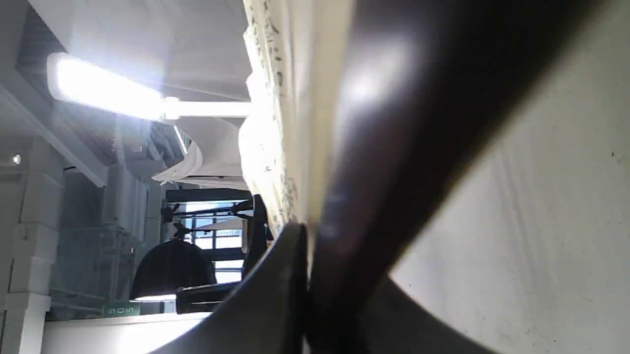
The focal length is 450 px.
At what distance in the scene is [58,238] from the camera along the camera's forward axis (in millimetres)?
4587

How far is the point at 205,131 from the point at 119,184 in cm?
368.6

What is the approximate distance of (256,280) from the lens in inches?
3.38

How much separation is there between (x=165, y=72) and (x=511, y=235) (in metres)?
1.85

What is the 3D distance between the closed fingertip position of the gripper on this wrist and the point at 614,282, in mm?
219

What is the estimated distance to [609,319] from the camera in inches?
10.20

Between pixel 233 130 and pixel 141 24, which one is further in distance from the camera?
pixel 233 130

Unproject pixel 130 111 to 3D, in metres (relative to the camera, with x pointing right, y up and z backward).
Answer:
(-0.211, 0.045, -0.502)

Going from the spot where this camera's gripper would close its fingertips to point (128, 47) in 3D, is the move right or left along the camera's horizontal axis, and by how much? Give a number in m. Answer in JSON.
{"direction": "left", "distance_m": 0.752}

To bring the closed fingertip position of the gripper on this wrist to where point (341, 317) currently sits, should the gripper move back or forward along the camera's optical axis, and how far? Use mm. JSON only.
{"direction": "back", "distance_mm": 47}

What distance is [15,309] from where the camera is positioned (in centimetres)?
398.5

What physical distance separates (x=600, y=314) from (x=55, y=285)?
17.809 feet

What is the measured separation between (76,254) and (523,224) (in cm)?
560.1

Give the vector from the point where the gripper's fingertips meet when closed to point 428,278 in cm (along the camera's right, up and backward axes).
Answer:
(13.0, -12.2, -41.4)

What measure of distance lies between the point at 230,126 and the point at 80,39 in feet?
3.08

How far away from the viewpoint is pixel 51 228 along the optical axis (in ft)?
14.64

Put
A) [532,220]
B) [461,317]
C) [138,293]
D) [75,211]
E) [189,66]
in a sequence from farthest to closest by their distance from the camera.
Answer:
[75,211]
[138,293]
[189,66]
[461,317]
[532,220]

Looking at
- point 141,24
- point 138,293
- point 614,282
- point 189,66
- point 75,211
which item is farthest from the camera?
point 75,211

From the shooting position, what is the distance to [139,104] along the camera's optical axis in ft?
1.71

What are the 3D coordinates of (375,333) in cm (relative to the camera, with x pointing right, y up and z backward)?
(0.8, -2.7, -6.6)

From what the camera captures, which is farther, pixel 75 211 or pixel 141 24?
pixel 75 211

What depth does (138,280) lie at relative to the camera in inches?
144.85

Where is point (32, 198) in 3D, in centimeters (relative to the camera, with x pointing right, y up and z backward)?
(-272.5, -44.6, -428.5)

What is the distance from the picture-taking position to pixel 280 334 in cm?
6.5

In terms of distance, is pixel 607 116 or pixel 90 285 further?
pixel 90 285

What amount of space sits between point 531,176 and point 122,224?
5959 millimetres

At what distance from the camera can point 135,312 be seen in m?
4.79
